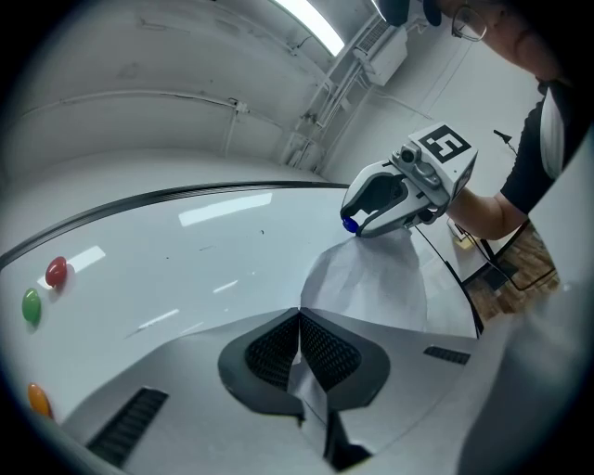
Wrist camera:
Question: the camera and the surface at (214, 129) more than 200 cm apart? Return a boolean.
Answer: false

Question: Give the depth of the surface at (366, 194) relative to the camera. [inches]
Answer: ~7.6 in

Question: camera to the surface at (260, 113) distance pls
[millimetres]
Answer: ~1143 mm

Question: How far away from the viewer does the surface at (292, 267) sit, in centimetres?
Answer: ~15.0 cm

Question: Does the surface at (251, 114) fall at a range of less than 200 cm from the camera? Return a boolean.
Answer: true

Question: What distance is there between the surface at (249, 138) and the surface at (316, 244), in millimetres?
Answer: ~1647 mm

